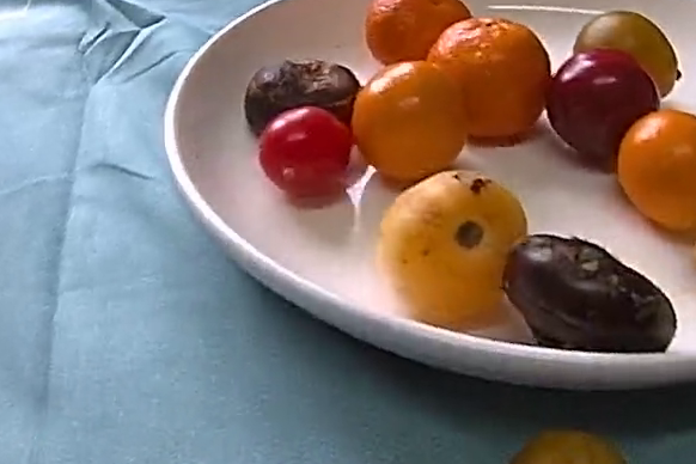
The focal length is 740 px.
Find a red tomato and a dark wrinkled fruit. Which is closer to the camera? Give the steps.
Red tomato: at (303, 147), depth ≈ 22.0 cm
Dark wrinkled fruit: at (568, 287), depth ≈ 15.6 cm
Compare the depths: 15.6 < 22.0
Closer: dark wrinkled fruit
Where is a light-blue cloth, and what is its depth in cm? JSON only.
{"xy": [43, 229], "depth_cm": 23.1}
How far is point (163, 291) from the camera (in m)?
0.211
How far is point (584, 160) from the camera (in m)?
0.251
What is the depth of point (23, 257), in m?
0.221
